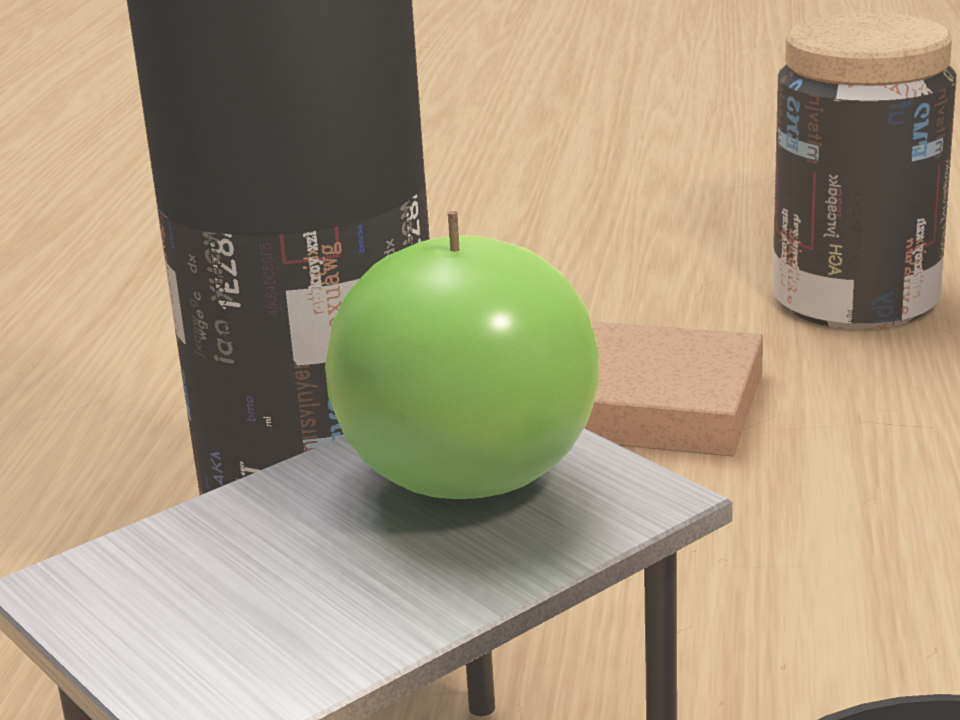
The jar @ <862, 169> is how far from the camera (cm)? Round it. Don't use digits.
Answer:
seventy-four centimetres
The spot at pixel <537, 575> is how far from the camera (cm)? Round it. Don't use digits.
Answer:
forty centimetres
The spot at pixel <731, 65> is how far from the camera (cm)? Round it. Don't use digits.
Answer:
one hundred twenty centimetres
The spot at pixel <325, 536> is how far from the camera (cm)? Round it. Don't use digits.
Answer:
forty-three centimetres
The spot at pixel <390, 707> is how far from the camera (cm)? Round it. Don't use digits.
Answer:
fifty-four centimetres
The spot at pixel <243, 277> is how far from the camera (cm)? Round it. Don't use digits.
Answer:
fifty-one centimetres
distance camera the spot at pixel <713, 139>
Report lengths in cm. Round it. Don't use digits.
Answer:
one hundred five centimetres
